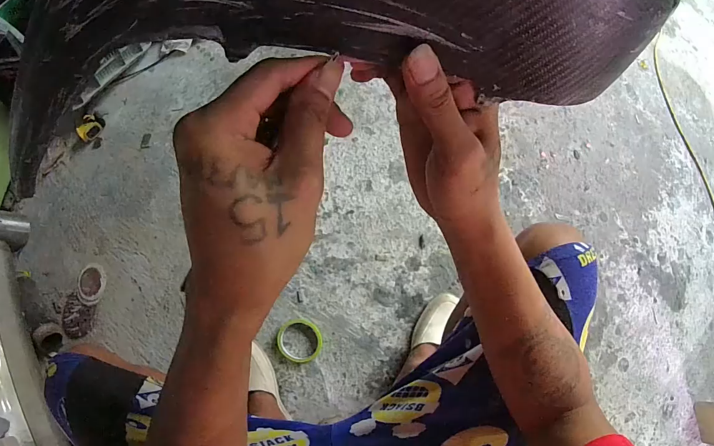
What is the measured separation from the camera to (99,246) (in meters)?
0.856

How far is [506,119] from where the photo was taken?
94.9 cm

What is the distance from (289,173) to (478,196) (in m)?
0.117

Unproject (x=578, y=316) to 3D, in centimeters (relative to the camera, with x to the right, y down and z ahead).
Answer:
(22.5, 9.6, 33.5)

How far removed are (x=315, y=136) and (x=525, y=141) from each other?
908 millimetres

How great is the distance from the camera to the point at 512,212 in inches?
34.57

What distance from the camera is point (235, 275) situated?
0.164 m

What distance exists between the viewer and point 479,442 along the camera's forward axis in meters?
0.356

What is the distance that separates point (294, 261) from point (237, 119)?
2.74 inches

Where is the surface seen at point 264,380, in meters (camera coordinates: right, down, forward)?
(-0.183, 0.319, 0.712)

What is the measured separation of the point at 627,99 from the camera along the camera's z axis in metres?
1.003

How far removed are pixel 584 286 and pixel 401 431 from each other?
9.61 inches

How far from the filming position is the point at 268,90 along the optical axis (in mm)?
165

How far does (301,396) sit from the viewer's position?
0.753 m

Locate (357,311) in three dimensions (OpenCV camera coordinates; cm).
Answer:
(0.2, 18.8, 80.7)

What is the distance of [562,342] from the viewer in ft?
0.906
